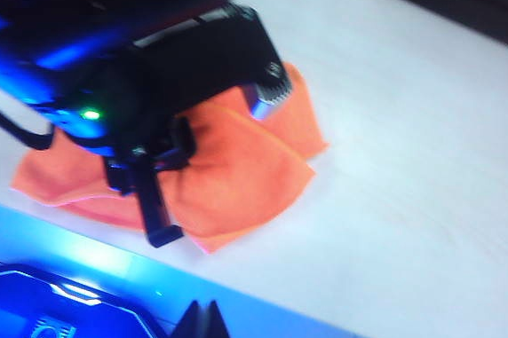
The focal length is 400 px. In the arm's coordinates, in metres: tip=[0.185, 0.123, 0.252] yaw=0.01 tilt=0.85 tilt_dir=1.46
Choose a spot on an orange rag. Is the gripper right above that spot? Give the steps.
Orange rag: pixel (248, 171)
Where the gripper would land: (187, 279)
Gap right in the picture ~ 0.041 m
Gap up in the picture ~ 0.084 m
Picture right, in the arm's axes = (cos(yaw), sin(yaw)) = (cos(0.01), sin(0.01)) = (1.000, 0.010)
Picture up, in the arm's axes = (-sin(yaw), cos(yaw)) = (-0.010, 1.000)
Move = gap right * picture right + gap up * picture up = 0.041 * (1.000, 0.010) + 0.084 * (-0.010, 1.000) = (0.040, 0.084) m
New position = tip + move = (0.185, 0.123) + (0.040, 0.084) = (0.225, 0.207) m
Length of the move = sqrt(0.040**2 + 0.084**2) = 0.093 m
Lined up (within 0.02 m)? 0.093 >= 0.02, so no
